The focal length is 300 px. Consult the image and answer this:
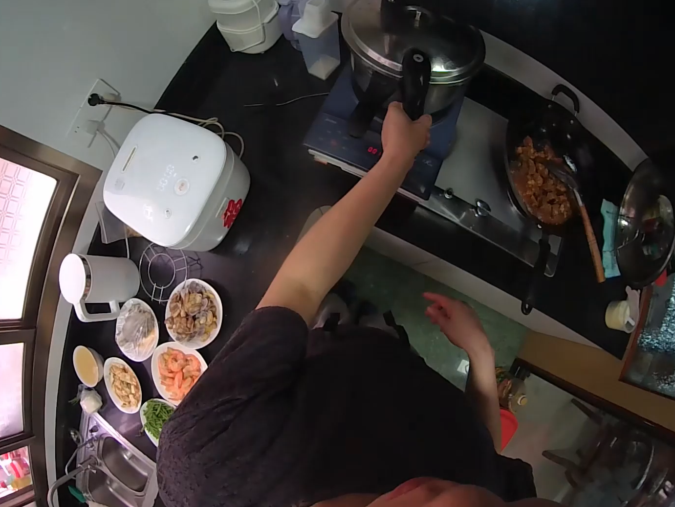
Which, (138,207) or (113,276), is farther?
(113,276)

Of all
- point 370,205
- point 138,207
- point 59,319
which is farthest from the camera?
point 59,319

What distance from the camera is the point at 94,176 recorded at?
633 mm

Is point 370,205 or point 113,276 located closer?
point 370,205

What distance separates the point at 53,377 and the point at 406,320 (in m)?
1.626

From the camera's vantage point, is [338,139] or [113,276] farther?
[113,276]

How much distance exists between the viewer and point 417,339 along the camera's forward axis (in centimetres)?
146.8

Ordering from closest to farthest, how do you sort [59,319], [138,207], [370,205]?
[370,205] < [138,207] < [59,319]

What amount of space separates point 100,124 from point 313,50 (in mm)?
636

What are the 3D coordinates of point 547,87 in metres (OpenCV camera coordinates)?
(0.602, -0.441, 0.583)

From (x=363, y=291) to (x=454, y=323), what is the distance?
1090 mm

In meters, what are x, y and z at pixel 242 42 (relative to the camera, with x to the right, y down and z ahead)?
(-0.287, -0.685, 0.761)

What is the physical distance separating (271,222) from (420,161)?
1.507ft

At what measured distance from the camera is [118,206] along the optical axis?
583 mm

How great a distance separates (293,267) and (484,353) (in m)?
0.330

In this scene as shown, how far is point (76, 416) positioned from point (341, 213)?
1321 mm

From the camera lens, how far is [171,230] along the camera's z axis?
22.71 inches

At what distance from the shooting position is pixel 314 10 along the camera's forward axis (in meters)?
0.548

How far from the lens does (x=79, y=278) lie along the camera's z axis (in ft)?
1.857

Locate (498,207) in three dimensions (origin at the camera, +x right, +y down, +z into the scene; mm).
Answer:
(460, -123, 758)

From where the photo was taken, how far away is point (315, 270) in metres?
0.389

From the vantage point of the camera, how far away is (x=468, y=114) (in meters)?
0.763

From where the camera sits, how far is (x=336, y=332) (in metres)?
0.552
